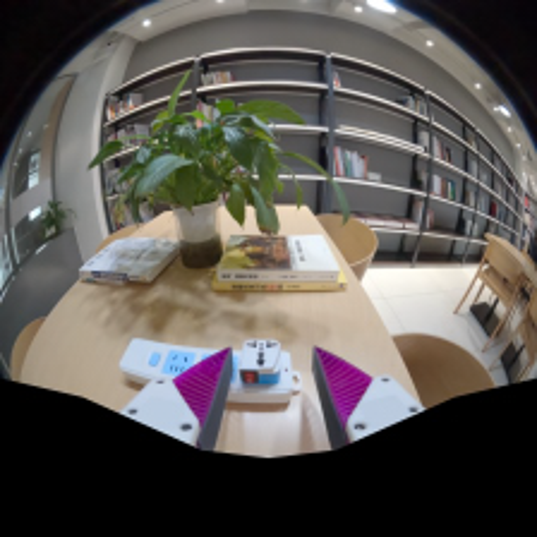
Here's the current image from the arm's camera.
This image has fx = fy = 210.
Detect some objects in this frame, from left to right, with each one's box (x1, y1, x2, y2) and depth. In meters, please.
1. white book: [79, 237, 180, 283]; 0.395 m
2. wooden chair: [96, 225, 141, 252]; 0.740 m
3. white power strip: [120, 338, 302, 403]; 0.187 m
4. yellow book: [211, 271, 348, 292]; 0.347 m
5. white book: [218, 235, 340, 283]; 0.372 m
6. wooden chair: [316, 213, 379, 280]; 0.727 m
7. white book: [367, 216, 391, 228]; 1.665 m
8. white book: [384, 216, 405, 228]; 1.709 m

